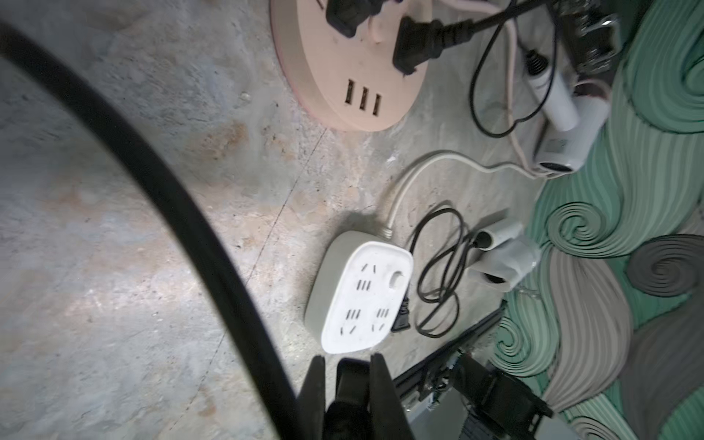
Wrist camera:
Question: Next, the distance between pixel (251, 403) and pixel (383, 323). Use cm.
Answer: 13.0 cm.

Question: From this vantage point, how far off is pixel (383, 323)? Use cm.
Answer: 24.2 cm.

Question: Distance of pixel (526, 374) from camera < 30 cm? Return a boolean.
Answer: False

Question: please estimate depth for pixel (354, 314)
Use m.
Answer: 0.208 m.

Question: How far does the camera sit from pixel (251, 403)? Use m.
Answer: 0.205 m.

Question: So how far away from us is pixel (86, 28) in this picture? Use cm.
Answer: 9.7 cm.

